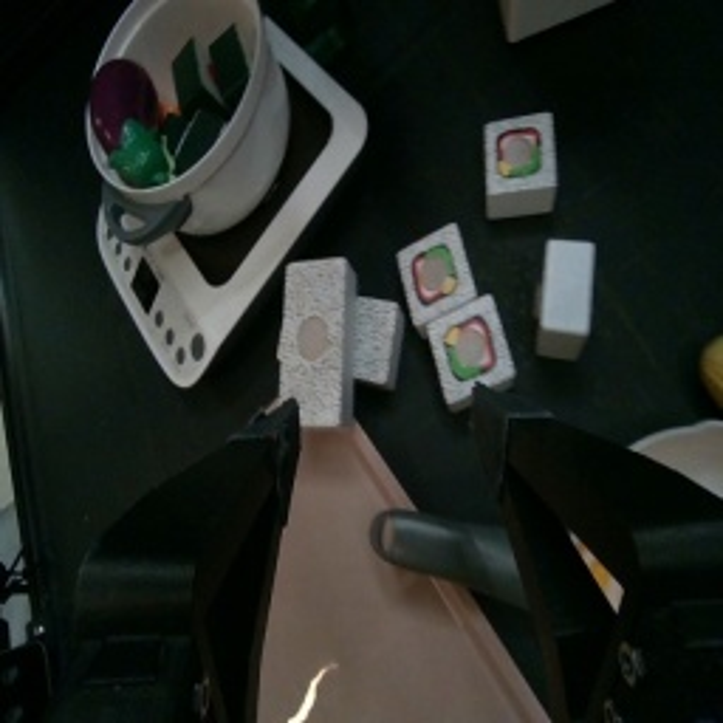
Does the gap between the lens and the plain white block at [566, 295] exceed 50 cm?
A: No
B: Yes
A
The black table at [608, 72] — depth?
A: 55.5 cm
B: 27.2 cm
B
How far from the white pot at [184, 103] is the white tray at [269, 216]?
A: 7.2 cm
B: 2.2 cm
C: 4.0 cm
A
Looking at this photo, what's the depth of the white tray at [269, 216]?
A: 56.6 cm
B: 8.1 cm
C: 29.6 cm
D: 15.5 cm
C
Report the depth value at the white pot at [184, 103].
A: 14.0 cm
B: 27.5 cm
B
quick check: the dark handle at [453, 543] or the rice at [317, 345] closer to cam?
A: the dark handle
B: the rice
A
